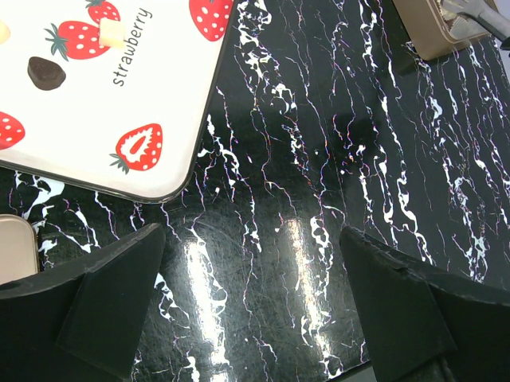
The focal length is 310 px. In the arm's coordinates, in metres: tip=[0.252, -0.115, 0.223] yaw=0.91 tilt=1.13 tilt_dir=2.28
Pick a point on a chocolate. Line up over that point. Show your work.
Chocolate: pixel (46, 75)
Where the gripper would land: (179, 250)
Offset right in the image: about -0.149 m
Offset up in the image: about 0.173 m
Image right, in the arm's axes = (cos(yaw), sin(yaw)) = (cos(0.91), sin(0.91)) = (0.614, 0.790)
Image up, in the arm's axes = (-sin(yaw), cos(yaw)) = (-0.790, 0.614)
Move = offset right * image right + offset up * image up = -0.149 * (0.614, 0.790) + 0.173 * (-0.790, 0.614) = (-0.228, -0.011) m
Goal = tip + move = (0.252, -0.115) + (-0.228, -0.011) = (0.024, -0.126) m
Distance to move = sqrt((-0.228)^2 + (-0.011)^2) = 0.228 m
Lined up before moving (within 0.02 m)? 0.228 >= 0.02, so no
